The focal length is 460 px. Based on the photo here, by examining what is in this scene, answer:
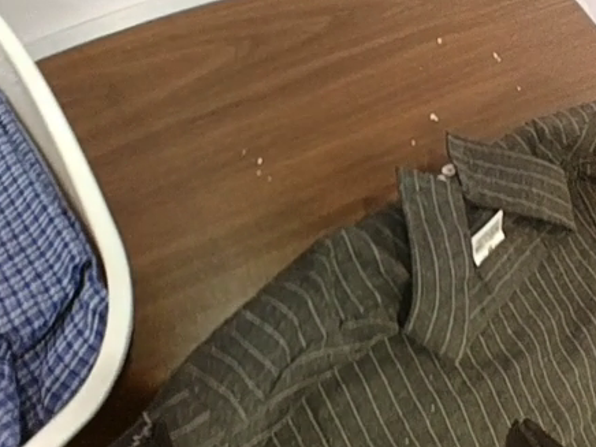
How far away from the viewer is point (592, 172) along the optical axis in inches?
12.76

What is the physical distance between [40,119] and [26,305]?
0.08m

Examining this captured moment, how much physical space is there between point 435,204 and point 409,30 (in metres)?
0.19

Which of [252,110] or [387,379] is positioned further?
[252,110]

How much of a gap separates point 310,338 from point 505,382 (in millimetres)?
144

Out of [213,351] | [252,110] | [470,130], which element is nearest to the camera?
[213,351]

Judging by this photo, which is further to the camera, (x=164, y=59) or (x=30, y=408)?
(x=164, y=59)

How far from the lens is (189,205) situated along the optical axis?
0.866ft

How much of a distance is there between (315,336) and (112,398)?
11.3 centimetres

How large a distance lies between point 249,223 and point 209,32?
151mm

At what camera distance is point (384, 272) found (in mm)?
232

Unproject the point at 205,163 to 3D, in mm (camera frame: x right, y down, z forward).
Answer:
(-57, -36, 276)

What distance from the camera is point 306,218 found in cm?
27.6

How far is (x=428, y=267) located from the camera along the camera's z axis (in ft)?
0.76

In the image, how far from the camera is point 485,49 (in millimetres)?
369

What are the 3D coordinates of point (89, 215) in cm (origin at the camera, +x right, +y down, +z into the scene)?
(-8.3, -0.3, 17.1)

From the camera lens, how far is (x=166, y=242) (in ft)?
0.83

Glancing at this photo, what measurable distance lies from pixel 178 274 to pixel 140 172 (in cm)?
6.7

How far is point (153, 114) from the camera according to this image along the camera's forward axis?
11.03 inches

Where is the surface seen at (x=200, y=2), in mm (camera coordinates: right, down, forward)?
(-78, -171, 325)

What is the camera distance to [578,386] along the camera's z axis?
0.886 feet

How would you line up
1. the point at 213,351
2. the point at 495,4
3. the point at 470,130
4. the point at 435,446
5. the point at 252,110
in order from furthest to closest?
the point at 495,4 > the point at 470,130 > the point at 252,110 > the point at 435,446 > the point at 213,351
